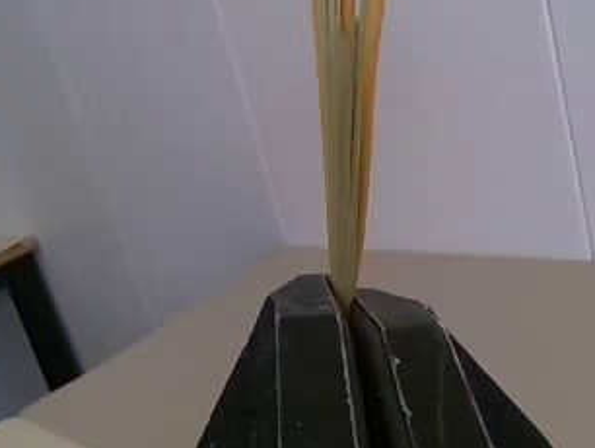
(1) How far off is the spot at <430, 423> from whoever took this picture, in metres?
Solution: Around 0.066 metres.
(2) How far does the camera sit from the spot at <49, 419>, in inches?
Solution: Around 27.3 inches.
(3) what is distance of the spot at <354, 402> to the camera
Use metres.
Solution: Around 0.067 metres.
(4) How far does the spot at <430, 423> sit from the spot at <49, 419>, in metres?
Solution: Around 0.690 metres.
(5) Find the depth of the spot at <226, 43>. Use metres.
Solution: Around 0.840 metres.
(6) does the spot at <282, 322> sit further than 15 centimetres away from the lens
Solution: No.
